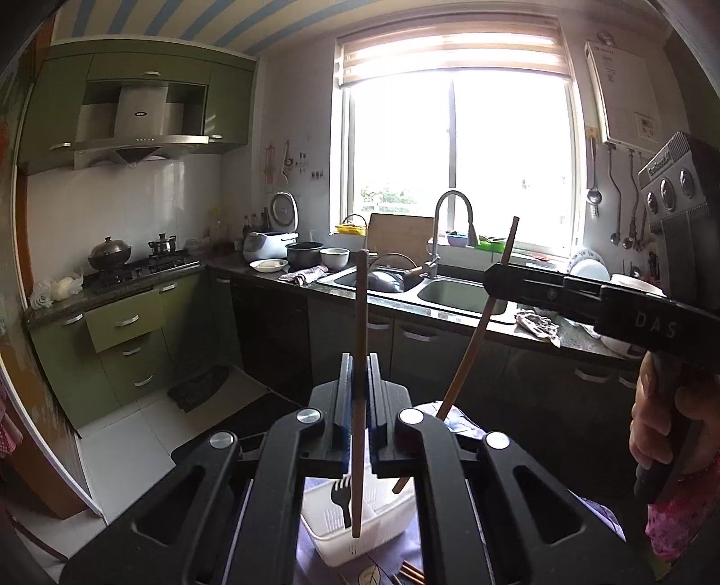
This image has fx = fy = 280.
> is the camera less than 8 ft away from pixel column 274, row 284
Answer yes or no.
yes
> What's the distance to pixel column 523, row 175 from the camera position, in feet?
approximately 3.7 ft
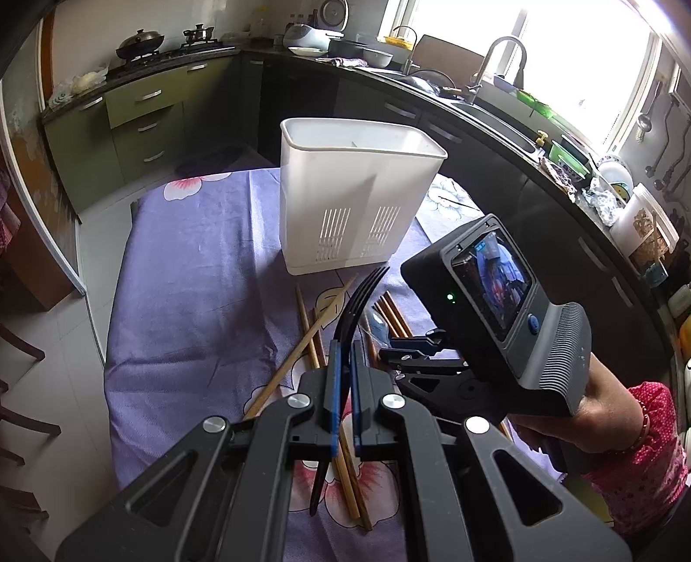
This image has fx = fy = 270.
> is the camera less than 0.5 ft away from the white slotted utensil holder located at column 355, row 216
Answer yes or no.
no
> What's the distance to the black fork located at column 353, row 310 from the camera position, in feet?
approximately 0.4 ft
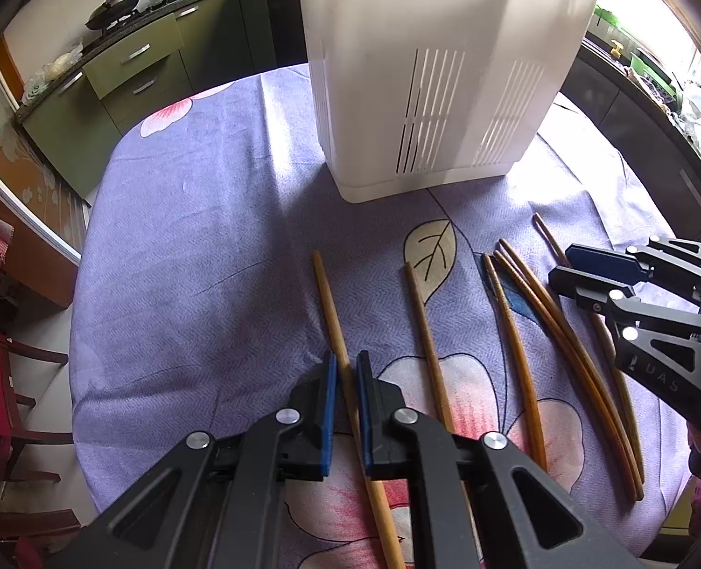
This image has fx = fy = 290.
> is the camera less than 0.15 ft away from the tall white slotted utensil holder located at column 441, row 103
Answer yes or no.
no
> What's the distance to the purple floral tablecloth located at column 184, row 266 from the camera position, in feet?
approximately 0.5 ft
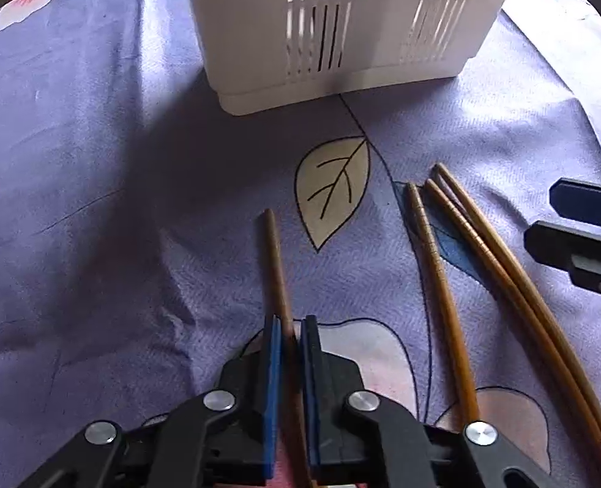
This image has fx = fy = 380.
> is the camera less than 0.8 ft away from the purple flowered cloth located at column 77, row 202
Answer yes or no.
yes
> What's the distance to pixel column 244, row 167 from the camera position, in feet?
approximately 0.5 ft
